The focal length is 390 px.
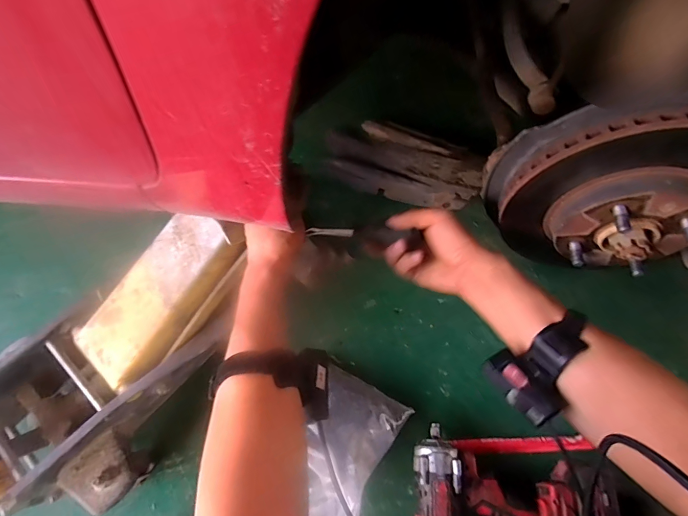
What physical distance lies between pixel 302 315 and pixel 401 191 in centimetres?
34.4

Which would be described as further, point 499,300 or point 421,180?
point 421,180

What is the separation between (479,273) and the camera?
422 mm

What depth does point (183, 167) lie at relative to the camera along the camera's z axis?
0.295m

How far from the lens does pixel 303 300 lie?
2.240 feet

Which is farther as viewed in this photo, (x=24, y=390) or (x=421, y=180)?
(x=421, y=180)

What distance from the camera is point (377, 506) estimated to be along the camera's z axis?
1.859 ft

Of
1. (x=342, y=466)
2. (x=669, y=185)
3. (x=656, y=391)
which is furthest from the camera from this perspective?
(x=342, y=466)

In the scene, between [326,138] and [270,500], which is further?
[326,138]

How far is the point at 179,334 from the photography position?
54.5 cm

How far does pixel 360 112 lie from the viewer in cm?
87.9

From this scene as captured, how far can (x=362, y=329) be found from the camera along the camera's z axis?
690mm

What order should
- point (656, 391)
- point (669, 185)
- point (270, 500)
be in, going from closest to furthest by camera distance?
point (270, 500) < point (656, 391) < point (669, 185)

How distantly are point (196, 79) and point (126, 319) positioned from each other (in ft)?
1.403

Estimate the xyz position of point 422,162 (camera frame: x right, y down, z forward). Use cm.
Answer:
(17.1, -20.7, 83.6)

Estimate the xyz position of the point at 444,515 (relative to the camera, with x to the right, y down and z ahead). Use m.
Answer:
(0.134, 0.343, 0.513)

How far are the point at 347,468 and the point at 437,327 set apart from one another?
0.951 feet

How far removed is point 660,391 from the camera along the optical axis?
0.310 meters

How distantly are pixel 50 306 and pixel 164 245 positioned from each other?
392 mm

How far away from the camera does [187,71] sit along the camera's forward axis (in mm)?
207

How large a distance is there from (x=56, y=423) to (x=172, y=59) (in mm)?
573

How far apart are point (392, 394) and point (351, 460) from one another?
160 mm

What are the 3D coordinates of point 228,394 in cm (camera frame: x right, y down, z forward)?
(-9.4, 11.2, 31.5)
